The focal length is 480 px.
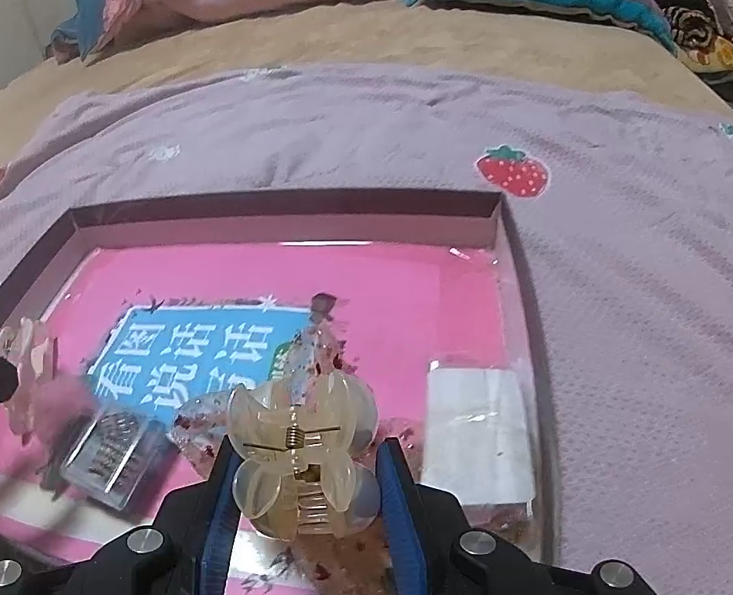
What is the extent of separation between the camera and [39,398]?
0.181 meters

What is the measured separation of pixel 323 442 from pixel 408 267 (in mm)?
179

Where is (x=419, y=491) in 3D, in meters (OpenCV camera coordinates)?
(0.012, 0.041, 0.094)

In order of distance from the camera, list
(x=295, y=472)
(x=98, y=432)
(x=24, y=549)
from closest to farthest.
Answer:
(x=295, y=472), (x=24, y=549), (x=98, y=432)

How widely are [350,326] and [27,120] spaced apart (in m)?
0.913

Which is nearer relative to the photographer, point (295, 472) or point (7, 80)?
point (295, 472)

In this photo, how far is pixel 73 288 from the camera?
0.941ft

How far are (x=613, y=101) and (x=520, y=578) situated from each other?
0.551 meters

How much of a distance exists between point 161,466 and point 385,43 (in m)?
0.704

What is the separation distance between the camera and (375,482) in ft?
0.346

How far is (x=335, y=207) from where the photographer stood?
0.285 m

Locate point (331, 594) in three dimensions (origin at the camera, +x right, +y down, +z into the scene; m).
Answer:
(-0.008, 0.087, 0.120)

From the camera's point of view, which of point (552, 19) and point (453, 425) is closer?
point (453, 425)

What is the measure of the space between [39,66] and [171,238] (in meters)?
1.666

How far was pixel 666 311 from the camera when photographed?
230 mm

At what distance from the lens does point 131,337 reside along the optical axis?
24.7 centimetres

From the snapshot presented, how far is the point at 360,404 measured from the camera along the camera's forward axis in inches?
4.50

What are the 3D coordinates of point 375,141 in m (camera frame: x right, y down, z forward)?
(0.010, -0.133, 0.392)

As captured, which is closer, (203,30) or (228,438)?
(228,438)

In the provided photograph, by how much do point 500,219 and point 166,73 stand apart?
28.42 inches

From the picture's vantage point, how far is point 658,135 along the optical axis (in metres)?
0.401

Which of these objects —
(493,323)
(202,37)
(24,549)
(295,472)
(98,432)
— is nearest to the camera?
(295,472)

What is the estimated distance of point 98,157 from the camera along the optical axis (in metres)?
0.430
